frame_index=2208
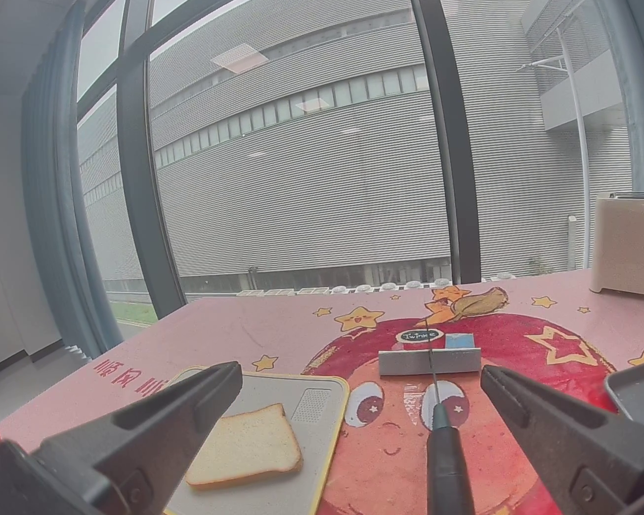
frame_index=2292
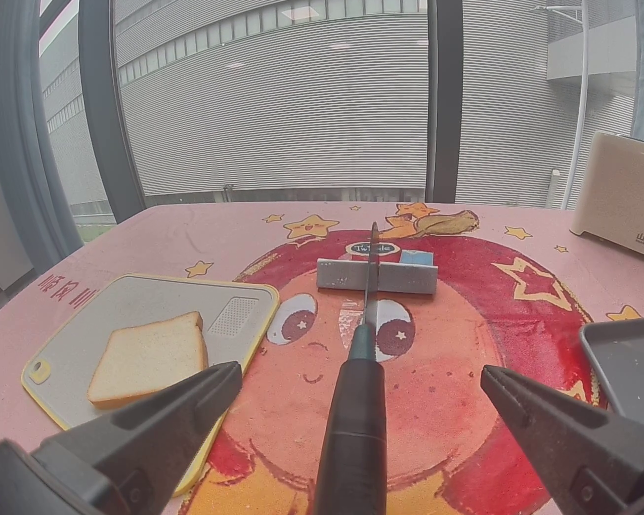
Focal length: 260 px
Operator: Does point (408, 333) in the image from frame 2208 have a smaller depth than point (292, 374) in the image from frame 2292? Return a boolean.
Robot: False
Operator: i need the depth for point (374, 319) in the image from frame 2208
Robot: Around 40.1 cm
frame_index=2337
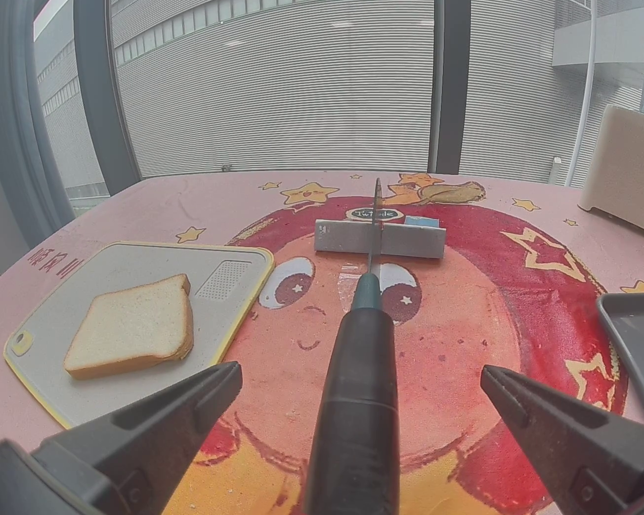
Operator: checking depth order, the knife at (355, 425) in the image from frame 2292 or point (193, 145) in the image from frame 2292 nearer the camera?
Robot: The knife at (355, 425) in the image from frame 2292
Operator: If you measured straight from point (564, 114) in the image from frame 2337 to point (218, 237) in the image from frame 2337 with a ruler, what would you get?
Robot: Around 92.5 cm
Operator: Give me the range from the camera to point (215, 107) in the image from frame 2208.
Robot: Around 100.1 cm
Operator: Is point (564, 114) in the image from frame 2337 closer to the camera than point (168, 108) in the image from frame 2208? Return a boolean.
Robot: True
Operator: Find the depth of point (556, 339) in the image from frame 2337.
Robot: Around 11.9 cm
